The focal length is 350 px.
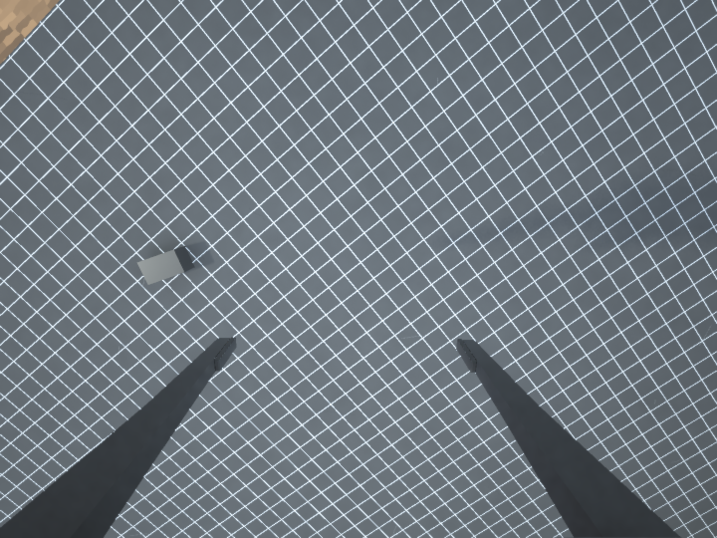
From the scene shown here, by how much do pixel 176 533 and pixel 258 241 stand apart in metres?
0.29

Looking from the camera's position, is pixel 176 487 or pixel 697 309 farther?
pixel 176 487

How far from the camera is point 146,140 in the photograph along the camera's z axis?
245 mm

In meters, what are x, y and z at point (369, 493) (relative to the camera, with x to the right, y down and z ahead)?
(0.010, 0.205, 0.314)

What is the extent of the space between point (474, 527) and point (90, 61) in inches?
19.24

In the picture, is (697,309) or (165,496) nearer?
(697,309)

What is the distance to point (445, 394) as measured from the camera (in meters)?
0.29

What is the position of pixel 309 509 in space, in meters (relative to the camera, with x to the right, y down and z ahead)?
(-0.045, 0.222, 0.318)

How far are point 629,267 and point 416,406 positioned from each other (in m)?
0.20

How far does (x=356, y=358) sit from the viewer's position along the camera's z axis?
28.4 cm

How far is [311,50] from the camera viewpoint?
0.23 meters

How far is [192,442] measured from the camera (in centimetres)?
30.1

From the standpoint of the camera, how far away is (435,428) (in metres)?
0.30

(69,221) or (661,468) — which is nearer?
(69,221)

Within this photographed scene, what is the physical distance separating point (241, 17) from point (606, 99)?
255 millimetres

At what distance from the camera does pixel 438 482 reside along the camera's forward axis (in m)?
0.31

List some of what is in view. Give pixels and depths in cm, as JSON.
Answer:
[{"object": "block", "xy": [165, 265], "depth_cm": 24.8}]

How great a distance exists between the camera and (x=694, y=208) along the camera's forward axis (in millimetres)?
258
